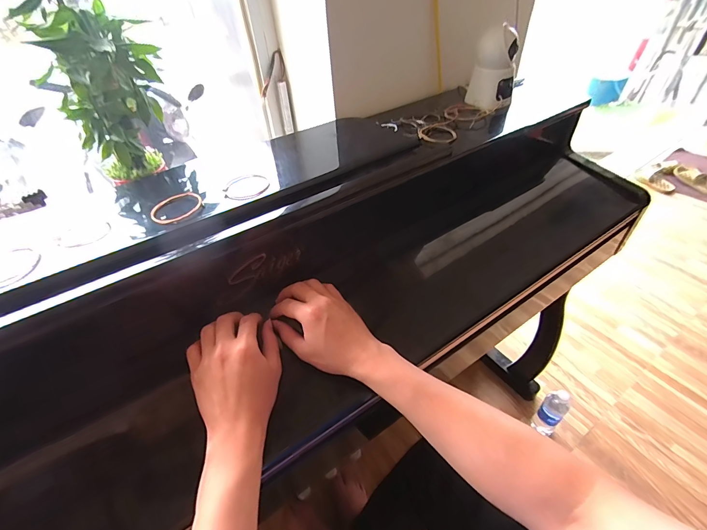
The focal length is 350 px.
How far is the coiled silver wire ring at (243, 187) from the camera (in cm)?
46.4
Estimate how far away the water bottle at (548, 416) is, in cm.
99.6
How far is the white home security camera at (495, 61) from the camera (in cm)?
62.5
